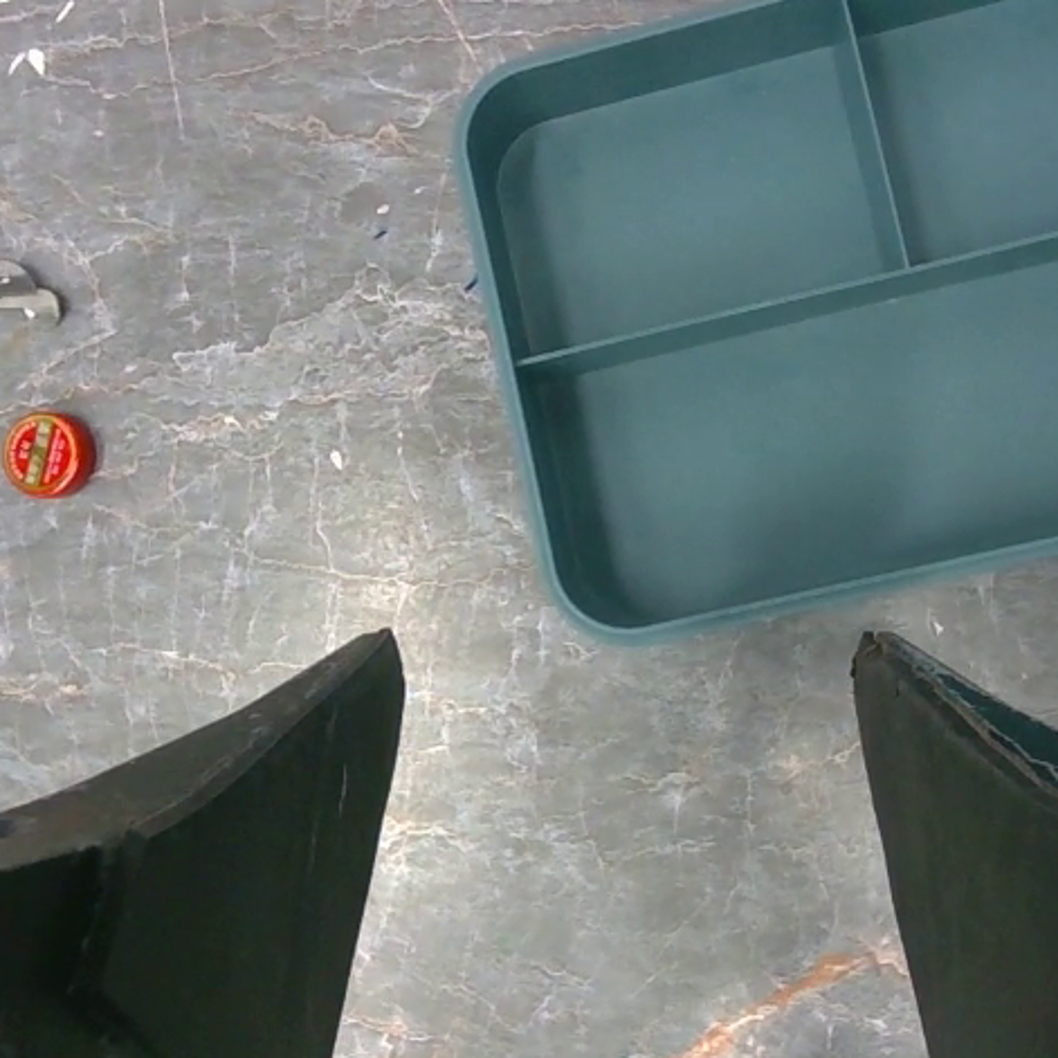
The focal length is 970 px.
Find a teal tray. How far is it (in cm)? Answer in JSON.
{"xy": [940, 313], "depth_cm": 26.7}
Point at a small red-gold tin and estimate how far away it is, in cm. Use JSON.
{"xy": [48, 454], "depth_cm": 28.6}
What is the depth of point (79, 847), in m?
0.069
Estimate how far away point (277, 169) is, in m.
0.288
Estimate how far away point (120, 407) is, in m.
0.292
